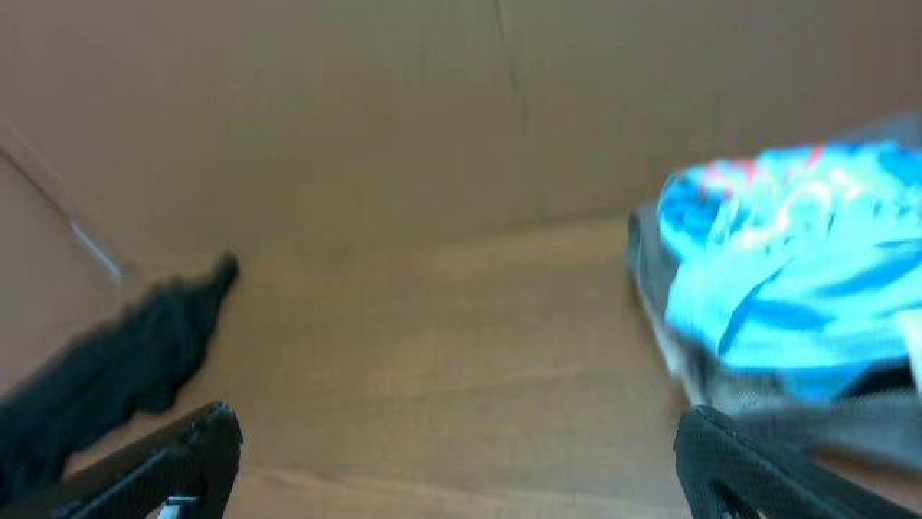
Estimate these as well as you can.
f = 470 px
Query: How far to the side of the end effector does the grey garment near (869, 426) lie, in inches? Just the number. Count right as positive.
Result: +10.5
Query: How far ahead of the fingertips, along the approach axis, is the grey garment near (869, 426), in inches? Just the number.
Result: 6.2
